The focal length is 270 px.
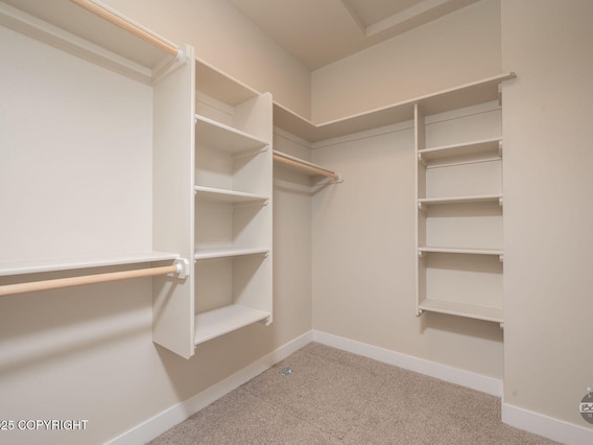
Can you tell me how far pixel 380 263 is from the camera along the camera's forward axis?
8.03 ft

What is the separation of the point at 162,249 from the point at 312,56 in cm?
228

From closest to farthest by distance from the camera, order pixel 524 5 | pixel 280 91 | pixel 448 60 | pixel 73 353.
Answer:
pixel 73 353 → pixel 524 5 → pixel 448 60 → pixel 280 91

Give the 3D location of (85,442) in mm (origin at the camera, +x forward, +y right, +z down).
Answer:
(1378, -1012, 1058)

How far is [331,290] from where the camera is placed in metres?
2.76

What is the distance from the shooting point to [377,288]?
246 cm

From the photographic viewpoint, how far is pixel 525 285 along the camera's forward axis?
1589 millimetres

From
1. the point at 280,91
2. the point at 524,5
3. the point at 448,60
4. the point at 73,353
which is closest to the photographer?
the point at 73,353

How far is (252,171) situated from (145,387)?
1.43 meters

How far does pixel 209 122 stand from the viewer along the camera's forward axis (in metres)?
1.50

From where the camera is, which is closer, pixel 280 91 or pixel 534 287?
pixel 534 287

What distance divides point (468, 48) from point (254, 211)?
2.01 meters

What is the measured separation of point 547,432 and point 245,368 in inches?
76.5

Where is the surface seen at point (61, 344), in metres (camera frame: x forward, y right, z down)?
(1.32, -1.08, 0.56)

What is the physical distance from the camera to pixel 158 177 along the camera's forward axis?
1.59 metres

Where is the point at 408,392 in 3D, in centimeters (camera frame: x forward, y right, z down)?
(195, 82, 123)

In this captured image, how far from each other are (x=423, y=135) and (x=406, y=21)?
931 millimetres

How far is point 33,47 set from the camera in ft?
4.18

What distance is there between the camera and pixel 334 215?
273 cm

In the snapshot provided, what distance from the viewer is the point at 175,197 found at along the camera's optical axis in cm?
147

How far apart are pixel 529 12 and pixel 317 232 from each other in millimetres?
2216

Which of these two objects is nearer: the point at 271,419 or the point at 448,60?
the point at 271,419
